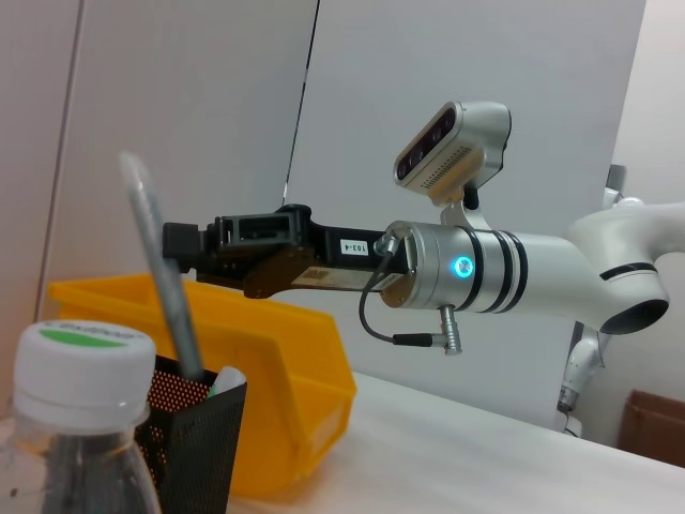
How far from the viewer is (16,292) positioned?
1.681 ft

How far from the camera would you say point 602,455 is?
2.309ft

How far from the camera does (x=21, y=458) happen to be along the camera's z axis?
0.155 metres

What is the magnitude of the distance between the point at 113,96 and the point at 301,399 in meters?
0.307

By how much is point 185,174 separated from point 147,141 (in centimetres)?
7.4

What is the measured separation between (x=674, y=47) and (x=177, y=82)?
6.838ft

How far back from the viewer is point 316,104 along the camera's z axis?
89.1 centimetres

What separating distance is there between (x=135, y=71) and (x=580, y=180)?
50.9 centimetres

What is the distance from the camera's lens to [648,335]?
97.94 inches

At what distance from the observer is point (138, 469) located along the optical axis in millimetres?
167

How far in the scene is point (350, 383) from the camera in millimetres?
564

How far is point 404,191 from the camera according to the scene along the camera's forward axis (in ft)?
2.786

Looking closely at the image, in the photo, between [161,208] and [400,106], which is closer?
[161,208]

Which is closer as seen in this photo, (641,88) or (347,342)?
(347,342)

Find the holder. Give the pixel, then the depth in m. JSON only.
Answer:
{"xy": [192, 439], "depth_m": 0.324}

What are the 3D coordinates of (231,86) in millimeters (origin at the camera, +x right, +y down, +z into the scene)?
(-116, -195, 735)

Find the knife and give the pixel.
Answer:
(162, 268)

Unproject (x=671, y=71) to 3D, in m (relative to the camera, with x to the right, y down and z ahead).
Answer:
(1.122, -0.632, 2.198)

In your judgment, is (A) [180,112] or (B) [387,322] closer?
(A) [180,112]
